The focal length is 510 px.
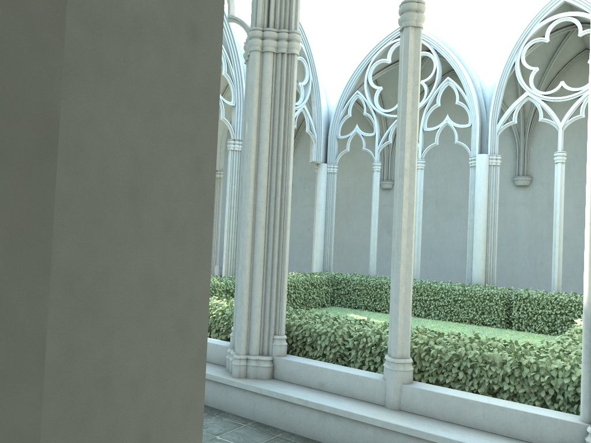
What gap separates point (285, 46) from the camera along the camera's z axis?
18.0 ft

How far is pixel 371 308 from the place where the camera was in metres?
12.9

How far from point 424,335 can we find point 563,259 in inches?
476

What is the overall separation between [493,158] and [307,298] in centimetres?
568

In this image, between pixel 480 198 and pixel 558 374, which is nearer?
pixel 558 374

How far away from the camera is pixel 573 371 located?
4.15 meters

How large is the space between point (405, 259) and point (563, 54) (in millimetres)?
13144

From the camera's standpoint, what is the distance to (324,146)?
15197 mm

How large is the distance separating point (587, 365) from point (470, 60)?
457 inches

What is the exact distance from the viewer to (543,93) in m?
11.9

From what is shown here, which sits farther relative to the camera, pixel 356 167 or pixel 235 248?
pixel 356 167

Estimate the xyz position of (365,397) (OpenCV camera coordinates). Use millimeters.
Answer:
(648, 1630, 4732)

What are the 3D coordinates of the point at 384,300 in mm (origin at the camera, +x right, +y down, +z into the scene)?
(2208, 1978, 12754)

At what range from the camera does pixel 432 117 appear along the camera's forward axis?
17775 millimetres

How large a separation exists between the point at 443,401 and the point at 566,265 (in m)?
12.7

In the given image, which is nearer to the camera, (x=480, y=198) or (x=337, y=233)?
(x=480, y=198)

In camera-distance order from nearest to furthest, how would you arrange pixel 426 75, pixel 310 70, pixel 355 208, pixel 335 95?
1. pixel 310 70
2. pixel 335 95
3. pixel 426 75
4. pixel 355 208

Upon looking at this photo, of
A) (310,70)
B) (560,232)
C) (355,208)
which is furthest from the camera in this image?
(355,208)

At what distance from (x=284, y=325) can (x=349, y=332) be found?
0.69m

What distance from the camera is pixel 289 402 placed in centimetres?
486

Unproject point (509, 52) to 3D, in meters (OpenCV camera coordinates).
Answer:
(5.12, -4.05, 12.24)

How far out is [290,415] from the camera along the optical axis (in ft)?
15.9

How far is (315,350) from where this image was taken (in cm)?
563
